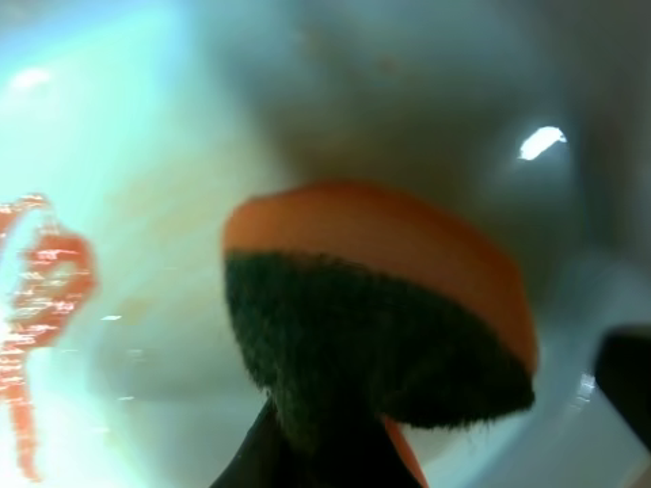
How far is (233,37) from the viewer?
2.70 inches

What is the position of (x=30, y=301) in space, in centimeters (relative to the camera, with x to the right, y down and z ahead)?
(-5.4, 1.0, 7.9)

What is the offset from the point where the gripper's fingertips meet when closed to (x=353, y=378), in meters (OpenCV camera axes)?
(0.007, -0.011, -0.021)

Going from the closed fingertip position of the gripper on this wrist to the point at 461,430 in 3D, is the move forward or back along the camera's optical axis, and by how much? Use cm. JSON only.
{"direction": "forward", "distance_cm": 2.3}

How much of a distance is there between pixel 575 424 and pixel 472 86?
0.326ft

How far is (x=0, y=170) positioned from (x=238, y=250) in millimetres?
39

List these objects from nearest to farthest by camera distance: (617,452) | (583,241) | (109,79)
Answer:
(109,79) → (583,241) → (617,452)

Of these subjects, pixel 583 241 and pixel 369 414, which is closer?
pixel 369 414

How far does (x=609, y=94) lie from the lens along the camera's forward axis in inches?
3.36

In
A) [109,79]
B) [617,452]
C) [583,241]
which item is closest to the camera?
[109,79]

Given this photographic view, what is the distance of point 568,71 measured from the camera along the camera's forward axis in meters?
0.082

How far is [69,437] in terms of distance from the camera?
0.091 meters

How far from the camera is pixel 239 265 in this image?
0.082 meters

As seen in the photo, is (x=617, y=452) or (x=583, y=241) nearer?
(x=583, y=241)

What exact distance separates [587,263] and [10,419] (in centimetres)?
12.9

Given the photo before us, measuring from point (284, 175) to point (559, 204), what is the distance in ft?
0.197

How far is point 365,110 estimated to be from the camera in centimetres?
7.9

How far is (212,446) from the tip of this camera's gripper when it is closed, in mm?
29

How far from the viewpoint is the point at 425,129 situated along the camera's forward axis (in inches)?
3.25

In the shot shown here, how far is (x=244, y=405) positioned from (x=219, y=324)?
0.024 meters

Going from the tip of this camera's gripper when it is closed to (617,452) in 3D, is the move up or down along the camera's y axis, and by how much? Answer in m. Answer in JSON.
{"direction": "down", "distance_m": 0.027}

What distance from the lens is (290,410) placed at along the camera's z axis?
72 millimetres

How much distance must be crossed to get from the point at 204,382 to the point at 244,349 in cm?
1.4

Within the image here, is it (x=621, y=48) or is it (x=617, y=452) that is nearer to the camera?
(x=621, y=48)

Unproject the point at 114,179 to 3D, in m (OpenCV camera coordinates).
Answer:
(-0.036, -0.011, 0.074)

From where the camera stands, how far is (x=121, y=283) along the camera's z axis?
82 mm

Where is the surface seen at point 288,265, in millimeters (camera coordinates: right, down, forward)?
(-7, 4, 81)
